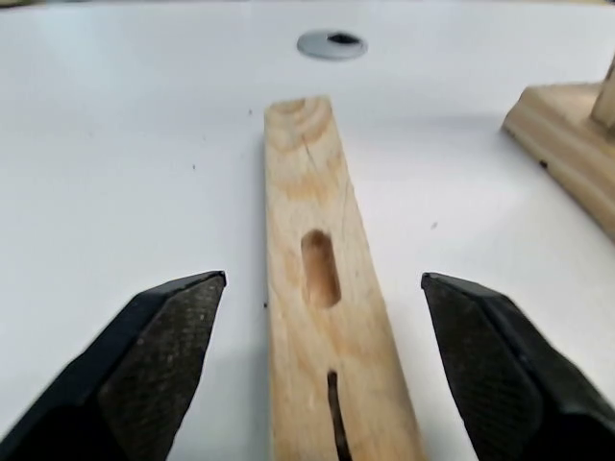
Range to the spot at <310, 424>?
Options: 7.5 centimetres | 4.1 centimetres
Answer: 7.5 centimetres
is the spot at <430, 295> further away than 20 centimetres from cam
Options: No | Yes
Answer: No
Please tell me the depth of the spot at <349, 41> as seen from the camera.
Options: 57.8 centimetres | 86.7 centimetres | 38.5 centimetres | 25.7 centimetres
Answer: 25.7 centimetres
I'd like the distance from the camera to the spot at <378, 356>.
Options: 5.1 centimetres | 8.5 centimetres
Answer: 8.5 centimetres
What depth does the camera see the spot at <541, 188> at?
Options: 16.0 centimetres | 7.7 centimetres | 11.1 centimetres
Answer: 16.0 centimetres
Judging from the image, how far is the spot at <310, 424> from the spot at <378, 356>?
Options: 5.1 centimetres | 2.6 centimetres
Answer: 2.6 centimetres
